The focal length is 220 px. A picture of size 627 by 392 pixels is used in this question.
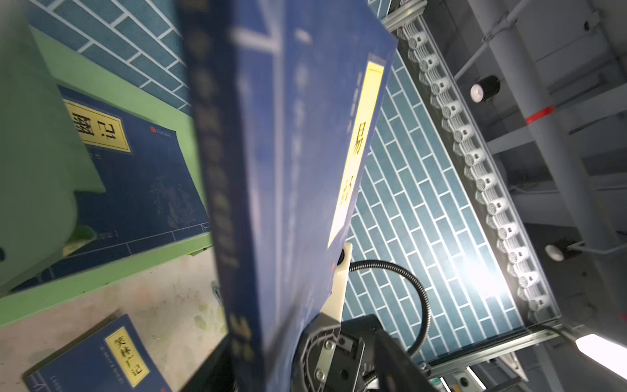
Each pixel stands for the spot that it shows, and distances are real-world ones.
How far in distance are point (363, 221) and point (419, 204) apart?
190mm

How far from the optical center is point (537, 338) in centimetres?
67.4

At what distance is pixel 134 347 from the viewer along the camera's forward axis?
397 millimetres

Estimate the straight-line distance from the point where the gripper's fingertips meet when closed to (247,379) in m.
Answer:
0.028

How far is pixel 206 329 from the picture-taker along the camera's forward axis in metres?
0.589

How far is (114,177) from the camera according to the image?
0.606 ft

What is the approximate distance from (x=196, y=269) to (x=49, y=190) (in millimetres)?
623

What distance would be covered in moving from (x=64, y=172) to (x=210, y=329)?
0.622 meters

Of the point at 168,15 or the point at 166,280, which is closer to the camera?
the point at 168,15

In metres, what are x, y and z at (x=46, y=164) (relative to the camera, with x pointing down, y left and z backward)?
(-0.018, 0.099, -0.084)

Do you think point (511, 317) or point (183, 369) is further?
point (511, 317)

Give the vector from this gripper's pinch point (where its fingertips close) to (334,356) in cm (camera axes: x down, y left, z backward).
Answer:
(5.5, -2.4, -8.1)

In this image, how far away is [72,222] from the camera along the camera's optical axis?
8.5 centimetres

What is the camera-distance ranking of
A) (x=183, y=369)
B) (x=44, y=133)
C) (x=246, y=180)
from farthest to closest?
1. (x=183, y=369)
2. (x=44, y=133)
3. (x=246, y=180)

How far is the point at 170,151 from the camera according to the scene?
265 mm

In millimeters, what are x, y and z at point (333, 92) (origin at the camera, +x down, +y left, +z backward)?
(-32, -8, -62)

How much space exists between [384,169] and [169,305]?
711mm

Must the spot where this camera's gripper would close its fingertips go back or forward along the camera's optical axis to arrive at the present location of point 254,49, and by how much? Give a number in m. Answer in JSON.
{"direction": "back", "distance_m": 0.053}

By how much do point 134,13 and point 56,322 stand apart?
0.490 m

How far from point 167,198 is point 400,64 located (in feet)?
2.622

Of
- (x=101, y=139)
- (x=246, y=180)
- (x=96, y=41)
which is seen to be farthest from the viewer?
(x=96, y=41)

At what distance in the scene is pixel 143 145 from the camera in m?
0.227

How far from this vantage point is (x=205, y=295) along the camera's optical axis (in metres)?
0.634

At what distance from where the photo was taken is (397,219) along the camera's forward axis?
0.740 metres

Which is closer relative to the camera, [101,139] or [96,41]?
[101,139]

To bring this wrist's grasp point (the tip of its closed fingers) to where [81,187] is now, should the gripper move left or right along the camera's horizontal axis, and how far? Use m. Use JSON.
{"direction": "left", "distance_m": 0.087}

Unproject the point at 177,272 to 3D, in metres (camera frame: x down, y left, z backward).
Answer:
(0.141, 0.334, -0.578)
